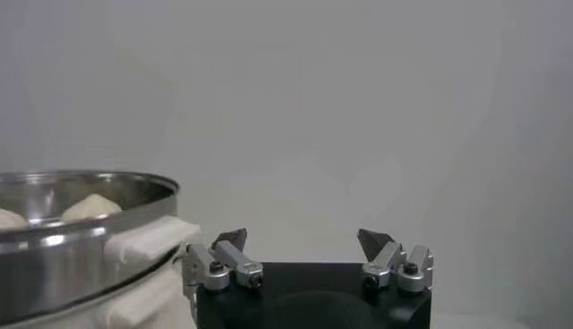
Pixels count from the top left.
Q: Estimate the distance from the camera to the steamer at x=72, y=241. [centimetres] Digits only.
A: 24
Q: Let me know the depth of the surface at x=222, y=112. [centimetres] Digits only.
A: 60
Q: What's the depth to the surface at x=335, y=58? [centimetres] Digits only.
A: 53
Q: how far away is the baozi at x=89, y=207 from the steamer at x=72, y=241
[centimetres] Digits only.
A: 17
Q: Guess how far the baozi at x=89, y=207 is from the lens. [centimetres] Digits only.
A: 39
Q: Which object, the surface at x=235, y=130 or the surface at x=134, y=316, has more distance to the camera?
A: surface at x=235, y=130
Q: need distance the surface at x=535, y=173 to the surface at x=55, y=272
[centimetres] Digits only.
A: 63
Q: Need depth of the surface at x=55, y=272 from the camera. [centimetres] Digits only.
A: 23
